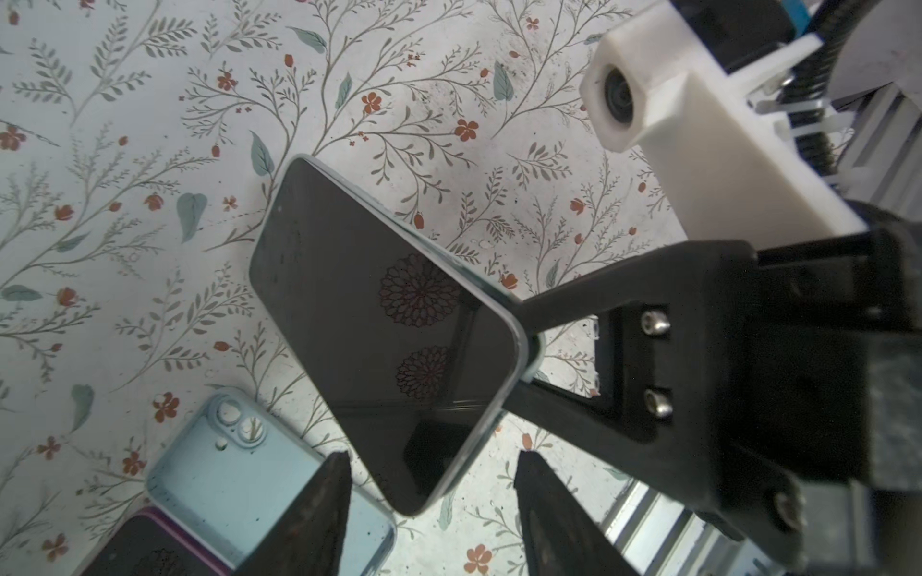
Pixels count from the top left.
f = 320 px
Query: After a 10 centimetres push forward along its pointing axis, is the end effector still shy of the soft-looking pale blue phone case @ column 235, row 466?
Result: Nope
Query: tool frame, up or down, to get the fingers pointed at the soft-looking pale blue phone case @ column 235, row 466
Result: Down
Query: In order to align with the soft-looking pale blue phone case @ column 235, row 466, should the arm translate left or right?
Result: Left
